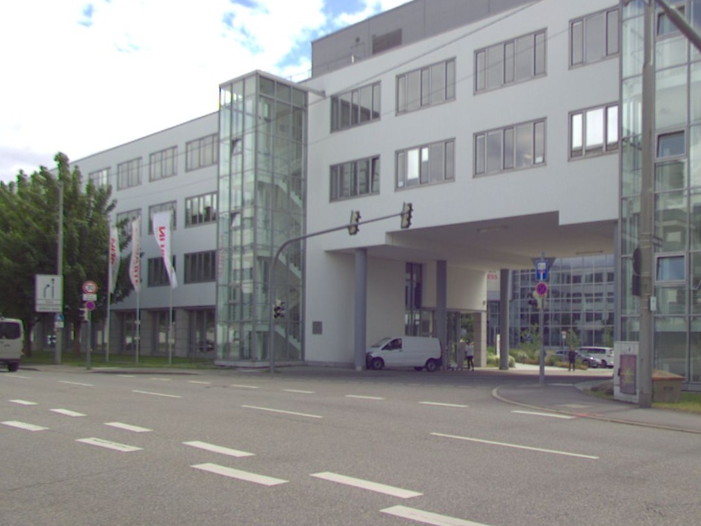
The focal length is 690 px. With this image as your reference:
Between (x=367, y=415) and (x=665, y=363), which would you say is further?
(x=665, y=363)

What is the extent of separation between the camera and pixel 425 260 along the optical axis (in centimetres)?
4359

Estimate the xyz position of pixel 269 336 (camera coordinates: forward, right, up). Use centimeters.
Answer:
(3524, -395, -359)

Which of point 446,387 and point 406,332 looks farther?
point 406,332

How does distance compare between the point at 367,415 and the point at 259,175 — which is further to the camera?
the point at 259,175

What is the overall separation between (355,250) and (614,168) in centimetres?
1694

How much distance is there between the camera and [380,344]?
122 ft

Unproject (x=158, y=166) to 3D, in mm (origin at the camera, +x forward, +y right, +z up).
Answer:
(53368, -13779, 6697)

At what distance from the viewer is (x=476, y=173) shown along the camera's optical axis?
101 ft

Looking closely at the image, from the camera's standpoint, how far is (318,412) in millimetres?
12161

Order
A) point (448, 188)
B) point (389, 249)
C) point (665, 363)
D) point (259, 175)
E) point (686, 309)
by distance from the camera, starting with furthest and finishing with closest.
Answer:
point (389, 249)
point (259, 175)
point (448, 188)
point (686, 309)
point (665, 363)

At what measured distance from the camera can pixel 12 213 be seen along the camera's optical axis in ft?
149

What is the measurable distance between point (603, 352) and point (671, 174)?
136 feet

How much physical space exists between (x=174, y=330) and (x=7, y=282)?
1236cm

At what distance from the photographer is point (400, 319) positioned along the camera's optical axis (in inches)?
1646

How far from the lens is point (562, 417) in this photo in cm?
1120

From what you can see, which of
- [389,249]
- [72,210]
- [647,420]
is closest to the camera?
[647,420]

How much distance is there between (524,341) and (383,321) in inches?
1005

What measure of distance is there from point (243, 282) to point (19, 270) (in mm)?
14330

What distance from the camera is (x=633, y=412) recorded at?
11.7 meters

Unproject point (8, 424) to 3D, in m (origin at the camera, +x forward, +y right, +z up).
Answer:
(10.36, -4.80, -2.25)

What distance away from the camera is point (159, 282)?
5012 cm

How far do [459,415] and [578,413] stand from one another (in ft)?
7.34
